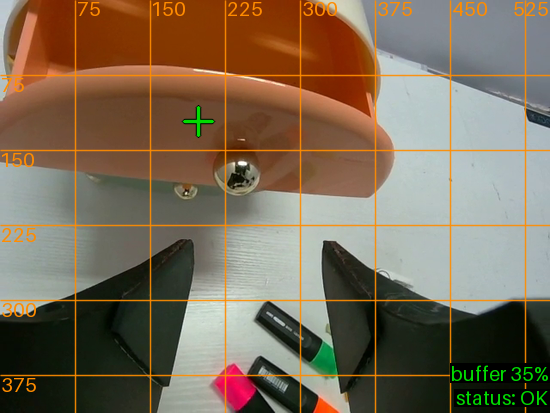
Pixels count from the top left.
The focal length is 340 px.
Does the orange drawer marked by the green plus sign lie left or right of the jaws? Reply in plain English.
To line up with the orange drawer marked by the green plus sign, the gripper must shift left.
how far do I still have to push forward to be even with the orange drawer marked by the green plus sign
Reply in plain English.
Looking down the gripper's axis, the fingertips are behind the orange drawer marked by the green plus sign by 2.9 centimetres.
